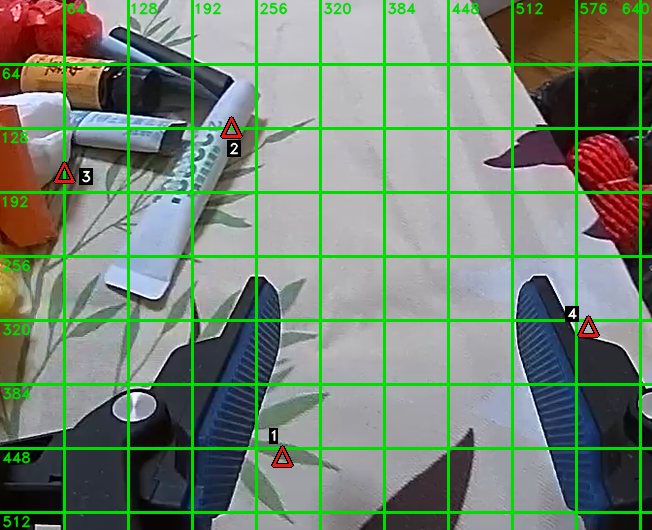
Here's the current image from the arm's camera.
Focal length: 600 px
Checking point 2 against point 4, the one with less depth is point 4.
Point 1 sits 155 mm from the camera.
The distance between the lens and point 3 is 228 mm.
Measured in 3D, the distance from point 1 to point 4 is 96 mm.
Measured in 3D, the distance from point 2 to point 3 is 76 mm.
